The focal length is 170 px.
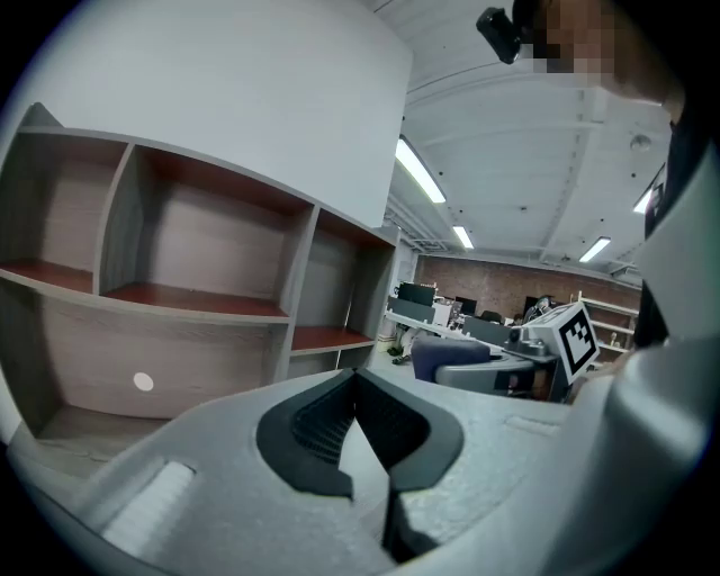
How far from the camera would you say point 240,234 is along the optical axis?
31.2 centimetres

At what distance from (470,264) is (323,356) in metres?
5.312

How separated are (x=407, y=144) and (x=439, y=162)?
3.021ft

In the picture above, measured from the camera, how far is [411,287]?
2659 millimetres

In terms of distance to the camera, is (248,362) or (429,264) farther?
(429,264)

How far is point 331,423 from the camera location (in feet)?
0.239

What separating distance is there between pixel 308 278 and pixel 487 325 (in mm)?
2198

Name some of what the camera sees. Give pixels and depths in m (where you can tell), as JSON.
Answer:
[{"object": "shelf", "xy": [190, 298]}, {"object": "cloth", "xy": [444, 358], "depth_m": 0.159}]

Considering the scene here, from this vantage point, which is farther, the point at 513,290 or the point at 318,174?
the point at 513,290

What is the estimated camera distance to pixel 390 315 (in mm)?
2705

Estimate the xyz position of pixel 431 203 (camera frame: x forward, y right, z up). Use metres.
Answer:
(2.702, 1.294, 1.467)

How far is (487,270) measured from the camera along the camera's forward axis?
163.48 inches

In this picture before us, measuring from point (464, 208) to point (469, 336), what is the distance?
7.662 feet

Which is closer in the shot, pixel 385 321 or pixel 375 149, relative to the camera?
pixel 375 149

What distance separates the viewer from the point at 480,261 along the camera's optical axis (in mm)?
4308

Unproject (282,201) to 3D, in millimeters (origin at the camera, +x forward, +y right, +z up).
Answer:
(287, -142, 159)

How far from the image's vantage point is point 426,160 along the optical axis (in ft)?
6.209

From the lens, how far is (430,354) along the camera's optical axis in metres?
0.163
